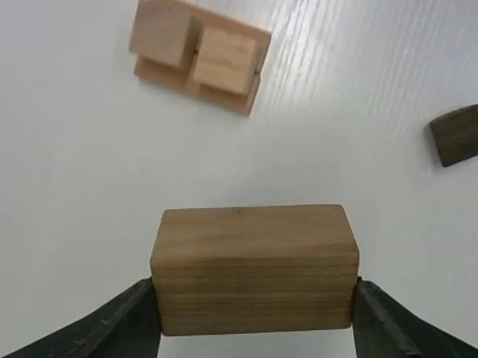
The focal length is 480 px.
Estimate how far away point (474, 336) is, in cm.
33.9
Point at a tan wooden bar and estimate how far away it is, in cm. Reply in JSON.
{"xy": [253, 270], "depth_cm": 13.8}
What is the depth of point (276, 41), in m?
0.295
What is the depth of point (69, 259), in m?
0.332
